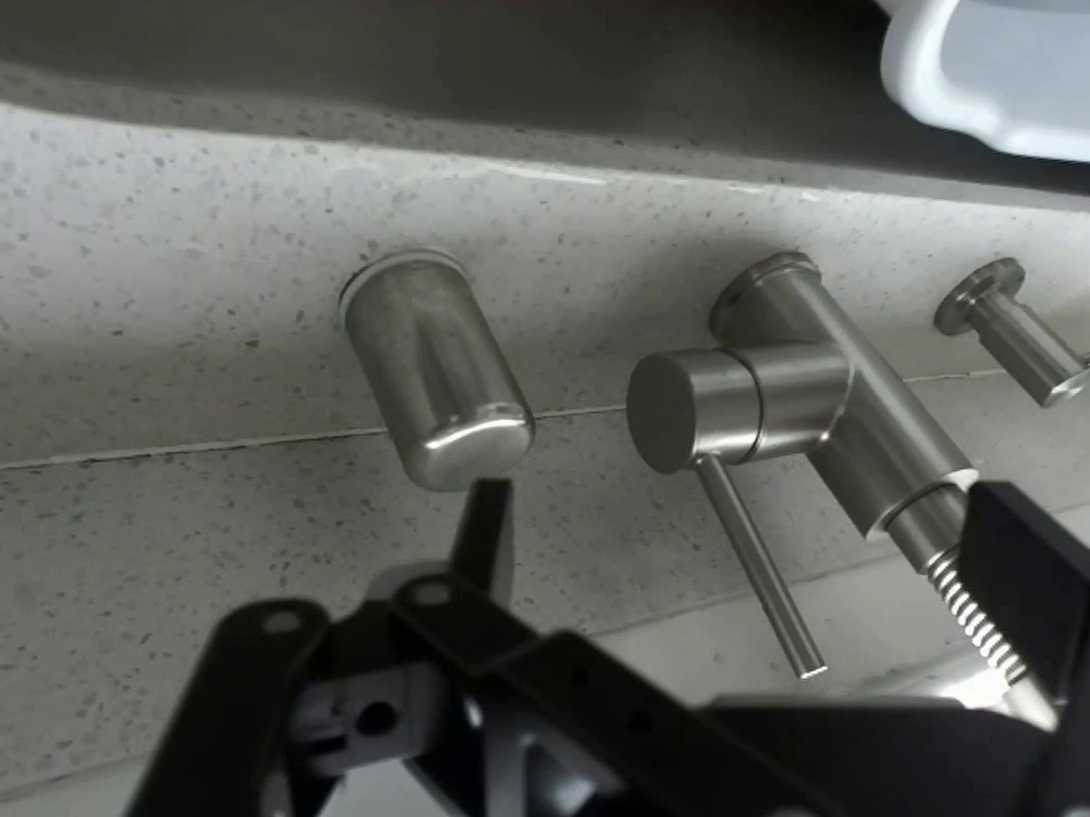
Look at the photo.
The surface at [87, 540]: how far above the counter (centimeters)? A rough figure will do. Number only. 3
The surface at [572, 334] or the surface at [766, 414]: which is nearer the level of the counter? surface at [572, 334]
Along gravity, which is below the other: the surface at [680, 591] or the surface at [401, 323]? surface at [401, 323]
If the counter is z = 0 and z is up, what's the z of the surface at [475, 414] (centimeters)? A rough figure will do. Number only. 6
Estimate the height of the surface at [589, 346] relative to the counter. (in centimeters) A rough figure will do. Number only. 0
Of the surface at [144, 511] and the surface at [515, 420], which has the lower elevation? surface at [144, 511]
